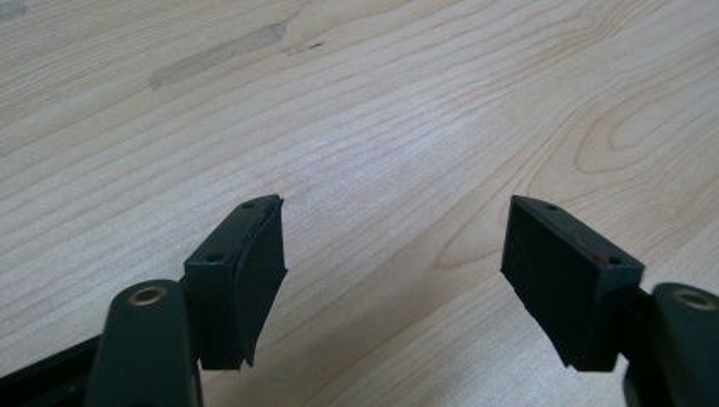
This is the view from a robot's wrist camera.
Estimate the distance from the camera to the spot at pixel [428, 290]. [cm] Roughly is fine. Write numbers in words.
Thirteen centimetres.
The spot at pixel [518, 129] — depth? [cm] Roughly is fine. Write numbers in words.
Sixteen centimetres.
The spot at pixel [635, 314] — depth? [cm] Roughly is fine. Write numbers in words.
Seven centimetres.
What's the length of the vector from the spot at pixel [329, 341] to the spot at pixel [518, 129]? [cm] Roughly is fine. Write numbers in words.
Eleven centimetres.
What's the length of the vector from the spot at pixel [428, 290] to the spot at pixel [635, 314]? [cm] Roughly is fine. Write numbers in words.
Seven centimetres.
